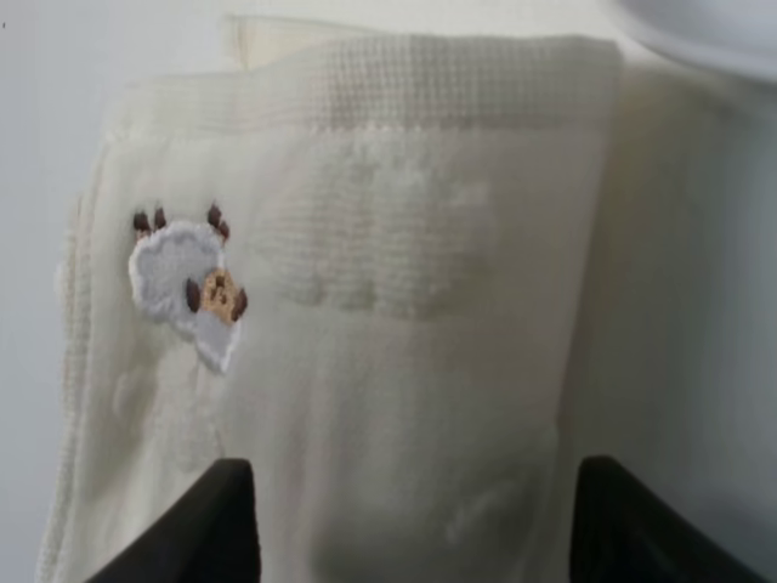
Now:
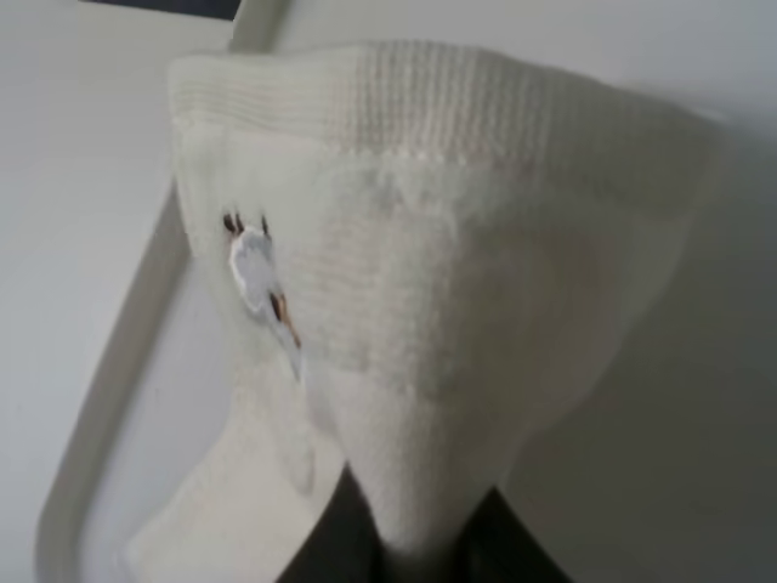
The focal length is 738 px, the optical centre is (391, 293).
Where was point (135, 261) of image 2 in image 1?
out of view
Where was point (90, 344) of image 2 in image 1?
out of view
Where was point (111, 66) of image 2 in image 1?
out of view
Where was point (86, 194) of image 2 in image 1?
out of view
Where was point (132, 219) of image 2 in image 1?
out of view
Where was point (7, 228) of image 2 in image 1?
out of view
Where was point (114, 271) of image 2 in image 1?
out of view
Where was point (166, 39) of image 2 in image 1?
out of view
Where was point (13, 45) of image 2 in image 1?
out of view
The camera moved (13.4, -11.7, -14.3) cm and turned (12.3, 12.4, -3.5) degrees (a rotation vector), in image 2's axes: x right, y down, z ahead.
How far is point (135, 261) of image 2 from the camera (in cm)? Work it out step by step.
Match in image 1: out of view, so can't triangulate
Depth by eye ≈ 28.6 cm
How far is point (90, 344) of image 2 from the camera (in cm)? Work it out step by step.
Match in image 1: out of view, so can't triangulate
Depth by eye ≈ 29.3 cm
